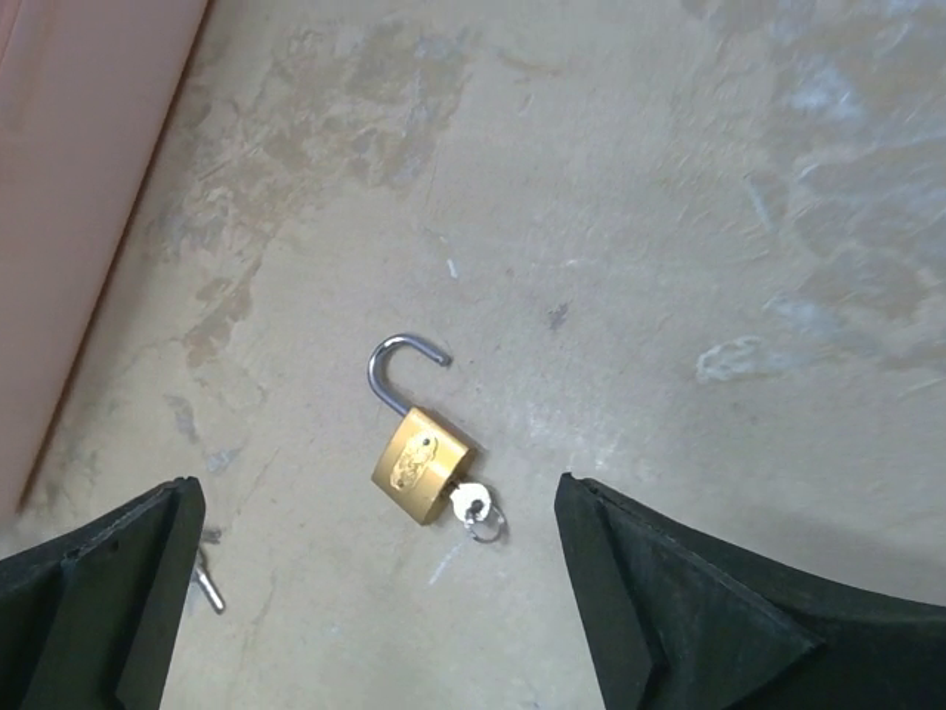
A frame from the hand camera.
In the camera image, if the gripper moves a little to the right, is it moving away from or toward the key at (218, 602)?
Away from
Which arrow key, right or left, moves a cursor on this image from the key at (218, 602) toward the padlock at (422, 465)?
Right
